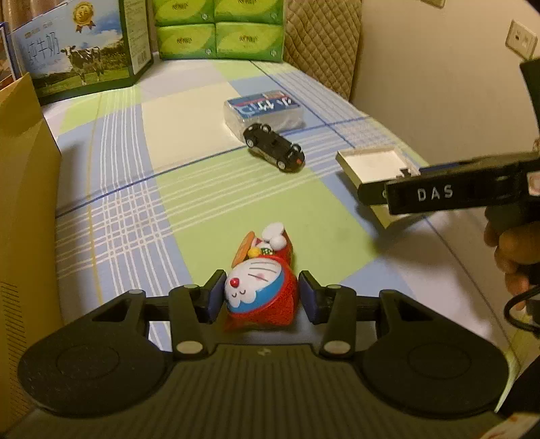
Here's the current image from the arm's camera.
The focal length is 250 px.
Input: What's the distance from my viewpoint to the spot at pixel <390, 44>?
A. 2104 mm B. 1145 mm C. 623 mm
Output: C
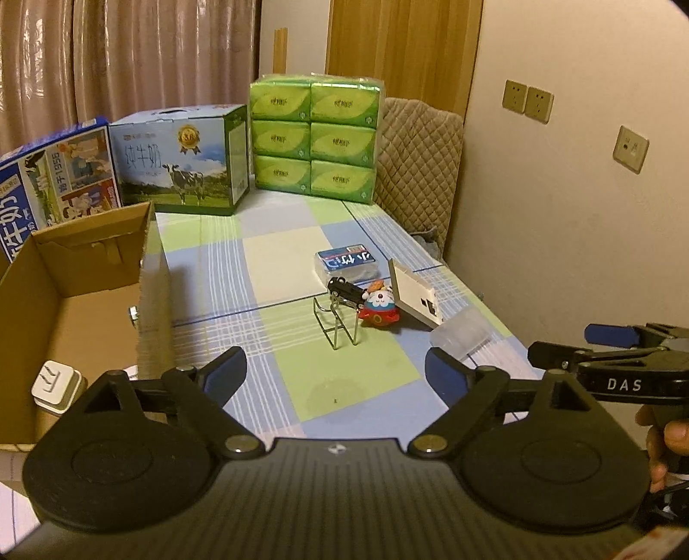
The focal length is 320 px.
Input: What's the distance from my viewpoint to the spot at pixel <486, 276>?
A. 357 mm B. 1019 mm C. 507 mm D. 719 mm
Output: B
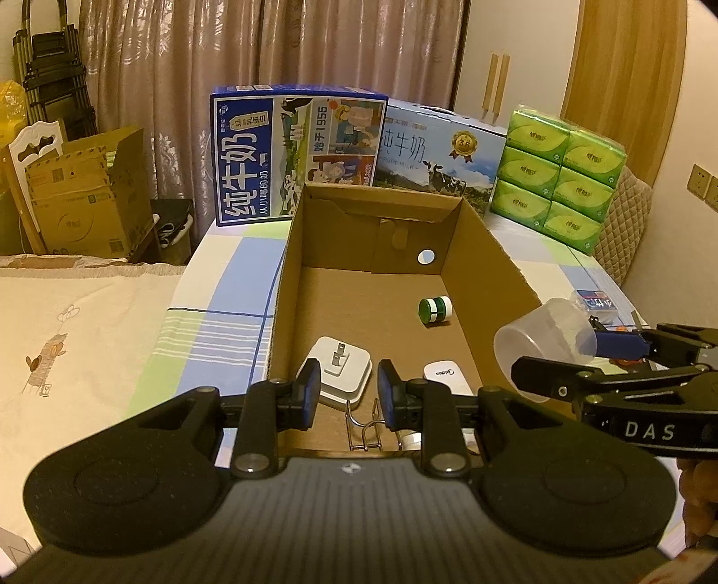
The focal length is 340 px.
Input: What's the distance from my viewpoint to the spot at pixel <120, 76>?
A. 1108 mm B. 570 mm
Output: A
